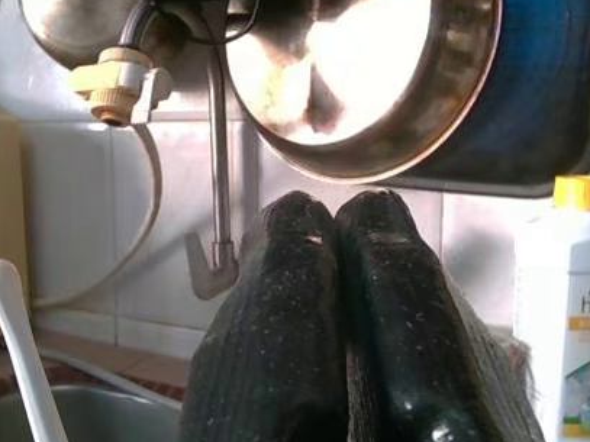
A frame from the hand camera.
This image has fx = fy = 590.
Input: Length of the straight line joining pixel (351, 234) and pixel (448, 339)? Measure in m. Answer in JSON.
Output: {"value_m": 0.025}
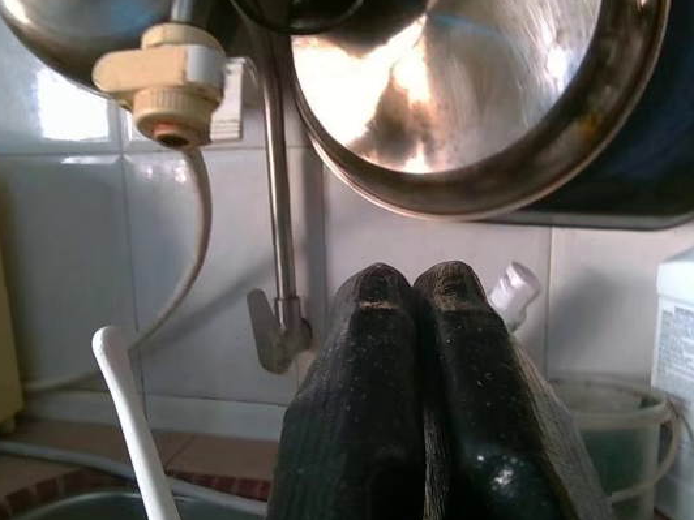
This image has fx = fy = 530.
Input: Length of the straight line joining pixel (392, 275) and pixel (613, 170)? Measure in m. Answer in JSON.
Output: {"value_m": 0.333}
